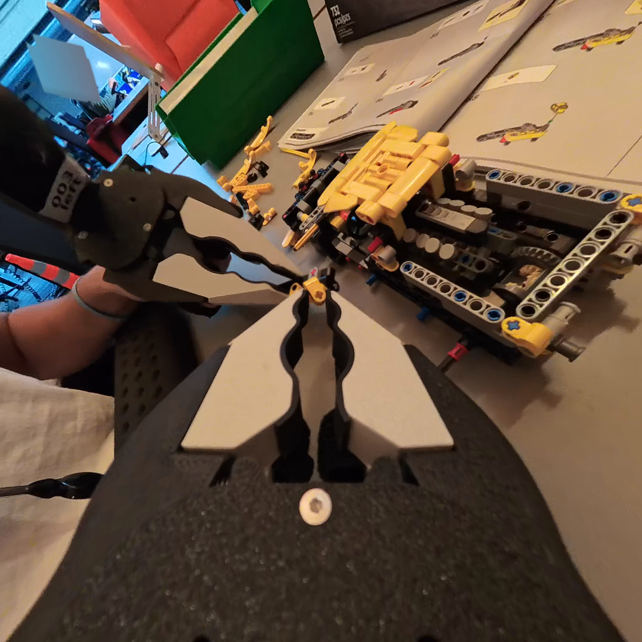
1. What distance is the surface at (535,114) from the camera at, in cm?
Around 18.7 centimetres.
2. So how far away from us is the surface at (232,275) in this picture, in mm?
Around 188 millimetres.
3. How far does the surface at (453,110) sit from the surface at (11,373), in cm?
Around 49.0 centimetres.
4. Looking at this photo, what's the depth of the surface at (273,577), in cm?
Around 4.1 centimetres.
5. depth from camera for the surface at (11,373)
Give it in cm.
Around 27.7 centimetres.
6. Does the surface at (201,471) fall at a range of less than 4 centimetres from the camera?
No.
